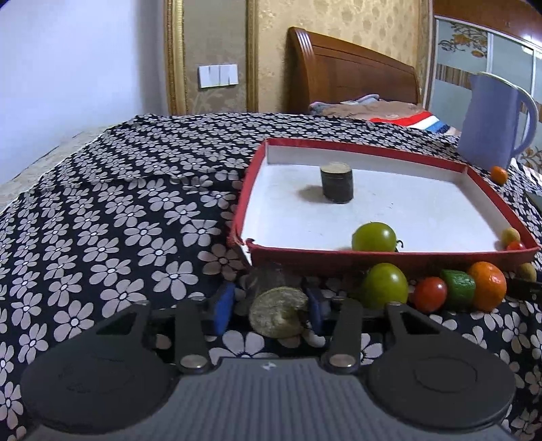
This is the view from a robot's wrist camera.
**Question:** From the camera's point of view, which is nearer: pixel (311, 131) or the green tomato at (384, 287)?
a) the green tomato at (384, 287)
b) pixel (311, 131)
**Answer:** a) the green tomato at (384, 287)

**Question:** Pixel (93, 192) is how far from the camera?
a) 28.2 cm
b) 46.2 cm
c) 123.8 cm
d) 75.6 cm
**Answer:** a) 28.2 cm

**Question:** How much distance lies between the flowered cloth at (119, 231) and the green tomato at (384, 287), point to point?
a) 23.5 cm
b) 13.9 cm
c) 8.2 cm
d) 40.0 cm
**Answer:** a) 23.5 cm

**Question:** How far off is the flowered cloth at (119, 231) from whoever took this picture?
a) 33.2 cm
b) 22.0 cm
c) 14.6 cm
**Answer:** b) 22.0 cm

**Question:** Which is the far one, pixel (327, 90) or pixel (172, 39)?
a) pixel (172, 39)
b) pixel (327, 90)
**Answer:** b) pixel (327, 90)

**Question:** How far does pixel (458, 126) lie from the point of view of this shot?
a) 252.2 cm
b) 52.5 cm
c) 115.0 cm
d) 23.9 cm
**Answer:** a) 252.2 cm

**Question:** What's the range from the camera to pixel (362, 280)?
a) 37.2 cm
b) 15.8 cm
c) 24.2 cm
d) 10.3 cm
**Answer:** b) 15.8 cm

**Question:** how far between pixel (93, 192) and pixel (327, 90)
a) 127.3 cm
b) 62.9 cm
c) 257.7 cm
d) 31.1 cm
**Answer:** a) 127.3 cm

